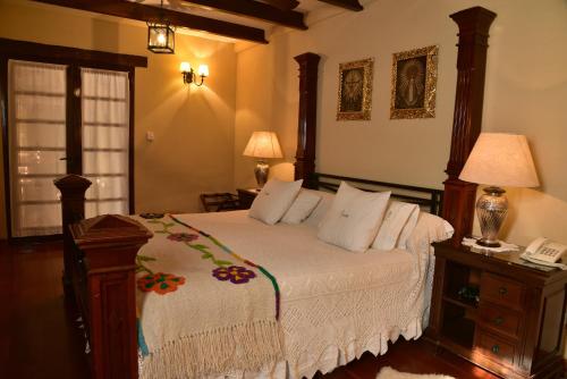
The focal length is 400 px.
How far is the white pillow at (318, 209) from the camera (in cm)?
323.2
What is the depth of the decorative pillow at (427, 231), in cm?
256.1
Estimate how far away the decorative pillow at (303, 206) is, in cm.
326.6
